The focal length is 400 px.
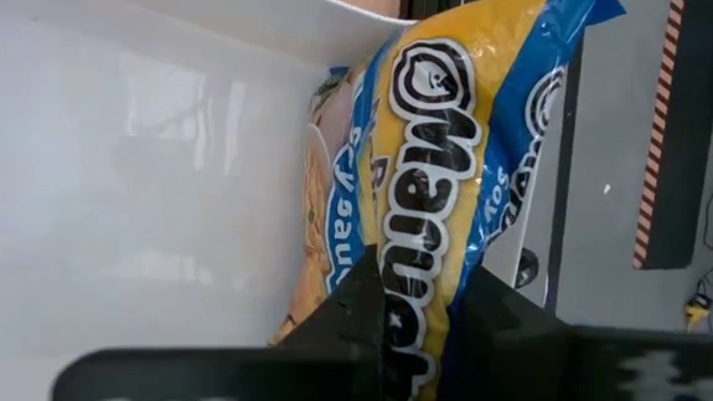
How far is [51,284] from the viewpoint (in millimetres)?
126

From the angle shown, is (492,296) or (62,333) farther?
(62,333)

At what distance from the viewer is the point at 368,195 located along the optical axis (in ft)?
0.324

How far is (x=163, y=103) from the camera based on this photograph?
13.8 cm

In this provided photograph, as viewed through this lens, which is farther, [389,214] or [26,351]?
[26,351]

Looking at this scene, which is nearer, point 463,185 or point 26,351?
point 463,185

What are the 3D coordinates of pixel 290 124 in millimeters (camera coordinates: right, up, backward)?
(-26, 30, -159)

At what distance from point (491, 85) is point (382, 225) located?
38mm

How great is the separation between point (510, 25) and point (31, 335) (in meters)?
0.160

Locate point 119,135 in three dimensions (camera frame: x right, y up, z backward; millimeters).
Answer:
(-78, 21, -132)

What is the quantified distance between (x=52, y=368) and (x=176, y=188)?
0.068 meters

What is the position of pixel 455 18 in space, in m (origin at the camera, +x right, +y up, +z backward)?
(0.022, 0.041, -0.090)

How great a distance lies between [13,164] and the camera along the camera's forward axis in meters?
0.120

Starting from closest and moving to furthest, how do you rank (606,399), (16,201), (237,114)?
(606,399) < (16,201) < (237,114)

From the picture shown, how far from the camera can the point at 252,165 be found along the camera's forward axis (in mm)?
153

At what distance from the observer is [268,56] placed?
15.4cm

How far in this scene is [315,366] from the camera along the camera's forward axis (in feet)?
0.118

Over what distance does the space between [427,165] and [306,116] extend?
0.284ft

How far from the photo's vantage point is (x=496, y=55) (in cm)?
8.6

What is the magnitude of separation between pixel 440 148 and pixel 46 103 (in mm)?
120

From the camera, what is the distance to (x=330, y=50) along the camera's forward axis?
15.9cm

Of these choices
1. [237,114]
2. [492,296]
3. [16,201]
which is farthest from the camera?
[237,114]

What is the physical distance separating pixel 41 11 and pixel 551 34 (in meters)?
0.143
